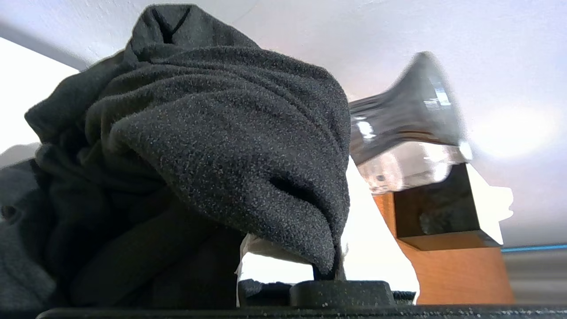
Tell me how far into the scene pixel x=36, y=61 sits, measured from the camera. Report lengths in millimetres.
352mm
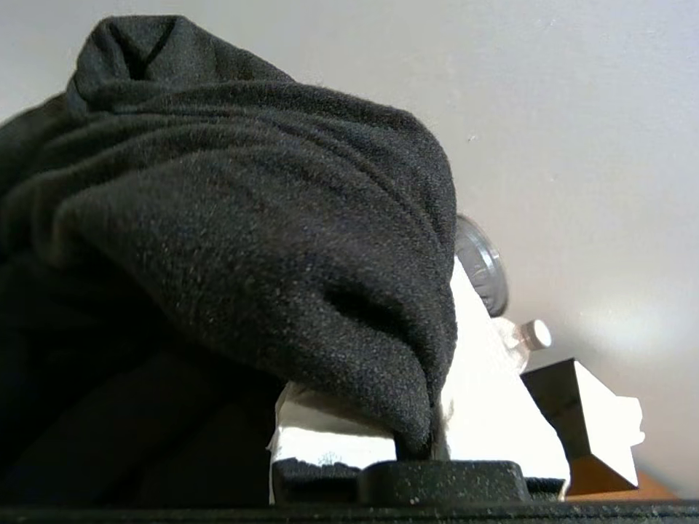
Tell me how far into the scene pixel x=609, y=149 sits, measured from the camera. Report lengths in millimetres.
445mm
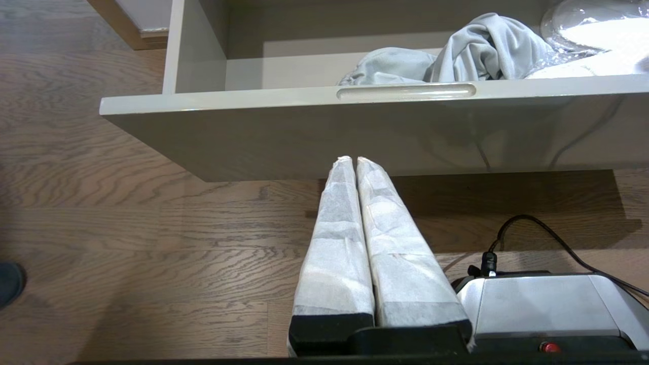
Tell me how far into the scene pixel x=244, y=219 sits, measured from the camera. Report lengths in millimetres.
888mm
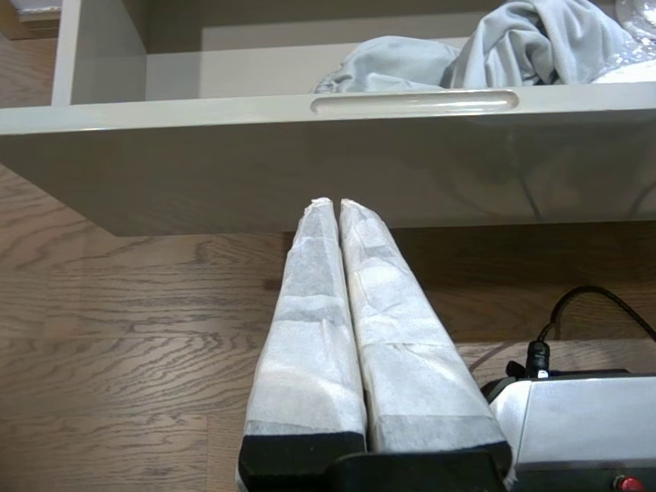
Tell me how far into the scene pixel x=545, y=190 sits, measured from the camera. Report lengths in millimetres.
406mm
